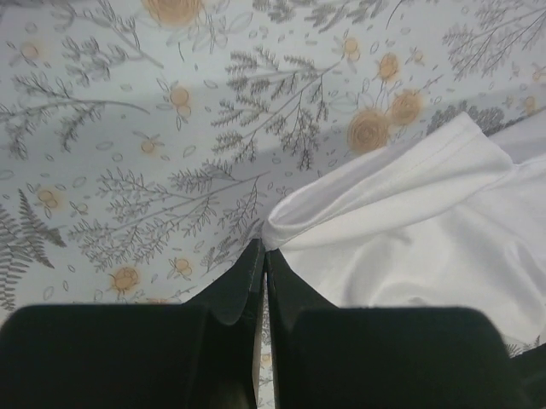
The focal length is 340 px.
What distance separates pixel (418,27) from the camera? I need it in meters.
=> 0.272m.
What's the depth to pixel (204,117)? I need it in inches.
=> 9.7in.
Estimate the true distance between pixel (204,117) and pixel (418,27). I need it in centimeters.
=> 19.1cm.
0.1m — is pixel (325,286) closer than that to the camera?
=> No.
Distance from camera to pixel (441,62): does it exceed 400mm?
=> No.
